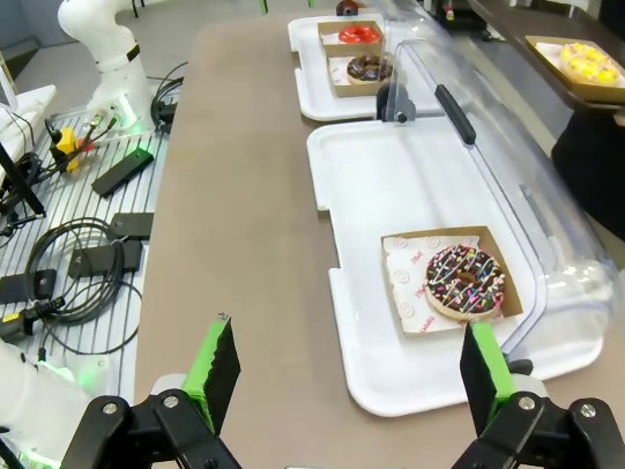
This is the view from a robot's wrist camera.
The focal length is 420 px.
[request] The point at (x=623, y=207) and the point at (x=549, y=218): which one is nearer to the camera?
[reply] The point at (x=549, y=218)
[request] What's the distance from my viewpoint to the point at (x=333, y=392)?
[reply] ~0.418 m
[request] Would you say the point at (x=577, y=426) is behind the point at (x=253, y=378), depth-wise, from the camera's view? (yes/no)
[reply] No
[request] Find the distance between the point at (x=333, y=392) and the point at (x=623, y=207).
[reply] ~0.590 m
